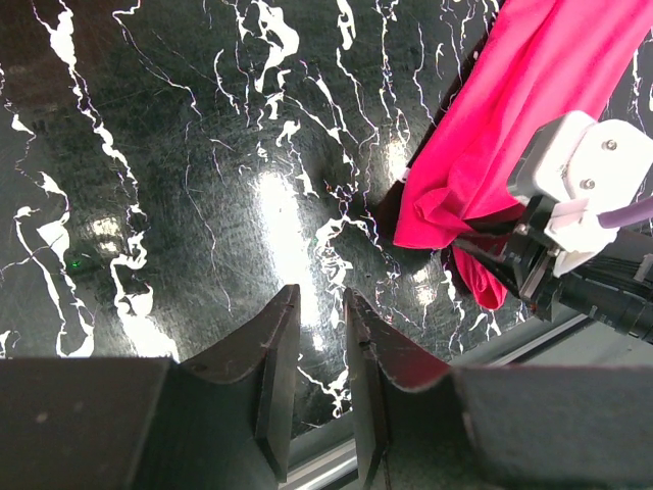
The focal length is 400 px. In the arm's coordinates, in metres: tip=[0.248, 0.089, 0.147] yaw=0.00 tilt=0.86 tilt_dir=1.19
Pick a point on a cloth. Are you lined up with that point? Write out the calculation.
Cloth: at (554, 58)
Where the gripper would land if it went straight down: (245, 259)
Error right in the image ~ 0.273 m
Error up in the image ~ 0.175 m
Image right, in the arm's axes = (cos(yaw), sin(yaw)) = (cos(0.00), sin(0.00)) = (1.000, 0.000)
Image up, in the arm's axes = (-sin(yaw), cos(yaw)) = (0.000, 1.000)
Move = error right * image right + error up * image up = 0.273 * (1.000, 0.000) + 0.175 * (0.000, 1.000) = (0.273, 0.175) m
New position = tip + move = (0.248, 0.089) + (0.273, 0.175) = (0.521, 0.264) m
Distance to move = sqrt(0.273**2 + 0.175**2) = 0.324 m
Lined up (within 0.02 m)? 0.324 >= 0.02, so no
